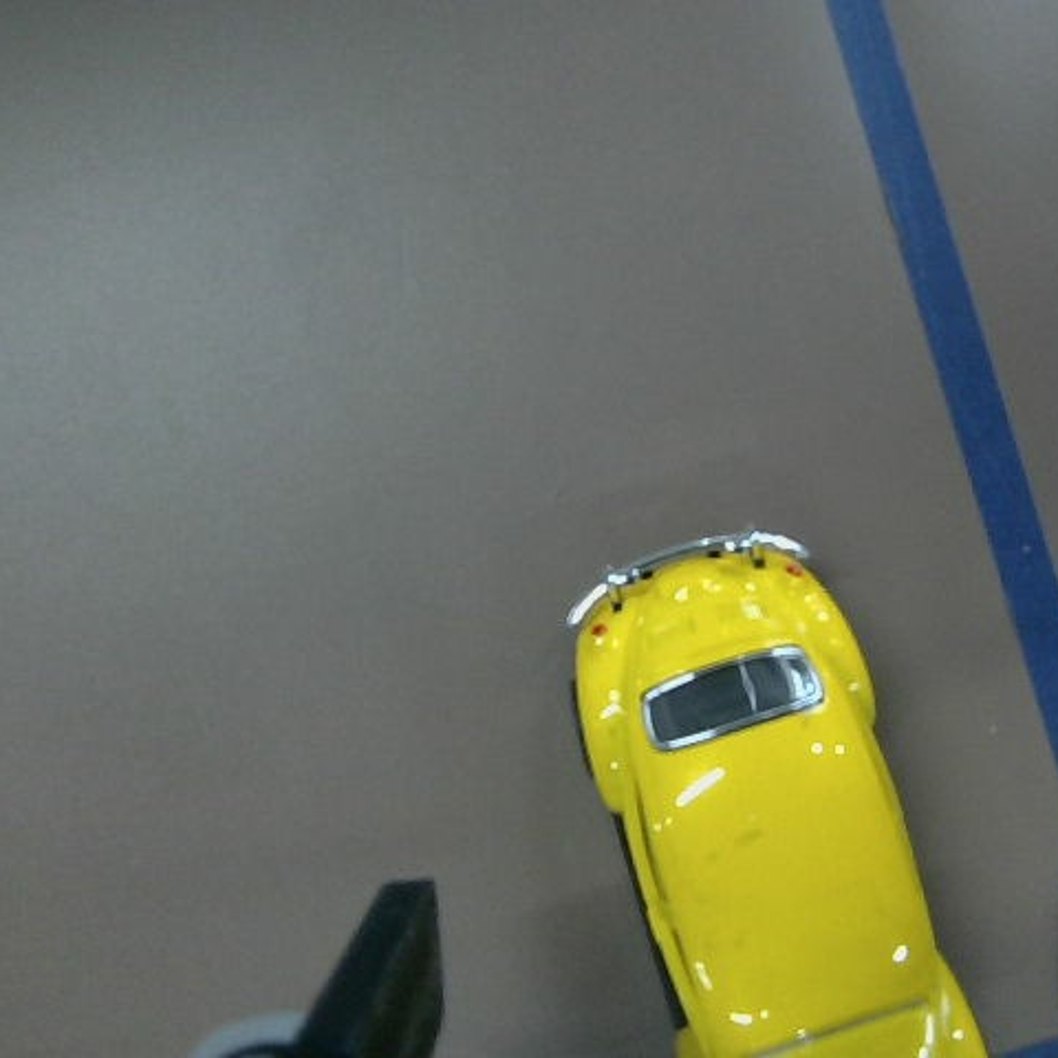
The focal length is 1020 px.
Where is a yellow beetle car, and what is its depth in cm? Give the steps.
Location: (724, 695)
Endpoints: (629, 863), (890, 783)
Apparent size = sqrt((890 - 629)^2 + (863 - 783)^2) = 273 px
True size: about 4.1 cm
Distance from the camera = focal length * true size / apparent size = 1020 * 4.1 / 273 = 15.3 cm
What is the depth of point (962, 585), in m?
0.184
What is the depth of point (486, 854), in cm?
17.9
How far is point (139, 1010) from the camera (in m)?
0.175
